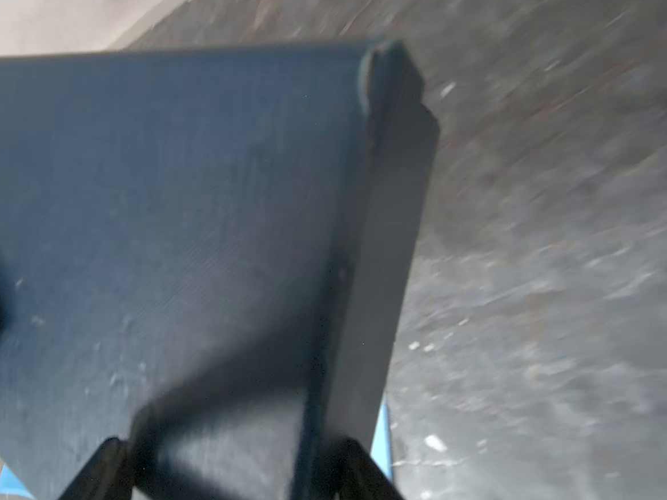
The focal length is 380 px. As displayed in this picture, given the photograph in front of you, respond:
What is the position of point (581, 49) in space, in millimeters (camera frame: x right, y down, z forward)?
(107, -85, 204)

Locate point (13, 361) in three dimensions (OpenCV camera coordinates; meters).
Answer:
(-0.102, 0.034, 0.104)

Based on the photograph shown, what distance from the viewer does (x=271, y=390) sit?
75 millimetres

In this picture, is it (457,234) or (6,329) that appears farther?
(457,234)

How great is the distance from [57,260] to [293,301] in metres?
0.071

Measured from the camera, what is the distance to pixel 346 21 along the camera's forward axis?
0.261m

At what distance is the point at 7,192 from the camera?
0.313 ft

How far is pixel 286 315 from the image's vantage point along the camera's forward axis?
0.072m

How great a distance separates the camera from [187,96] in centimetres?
7.2

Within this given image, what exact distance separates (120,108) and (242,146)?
34 millimetres

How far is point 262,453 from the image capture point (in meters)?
0.077

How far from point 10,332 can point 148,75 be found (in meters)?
0.092

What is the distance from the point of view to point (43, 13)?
37.5cm

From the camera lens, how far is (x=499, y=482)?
21.2 centimetres

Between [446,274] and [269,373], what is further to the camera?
[446,274]

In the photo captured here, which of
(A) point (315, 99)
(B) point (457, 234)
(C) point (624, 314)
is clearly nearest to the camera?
(A) point (315, 99)

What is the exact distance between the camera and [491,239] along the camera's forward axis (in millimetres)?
218

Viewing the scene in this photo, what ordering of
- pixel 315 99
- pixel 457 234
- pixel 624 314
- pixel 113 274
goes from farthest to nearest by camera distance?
1. pixel 457 234
2. pixel 624 314
3. pixel 113 274
4. pixel 315 99

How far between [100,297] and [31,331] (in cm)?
3.6

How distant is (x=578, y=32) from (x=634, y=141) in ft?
0.172

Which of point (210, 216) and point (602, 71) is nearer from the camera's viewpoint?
point (210, 216)

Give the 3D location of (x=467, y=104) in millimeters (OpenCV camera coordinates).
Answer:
(67, -73, 225)

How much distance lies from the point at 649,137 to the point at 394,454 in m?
0.182
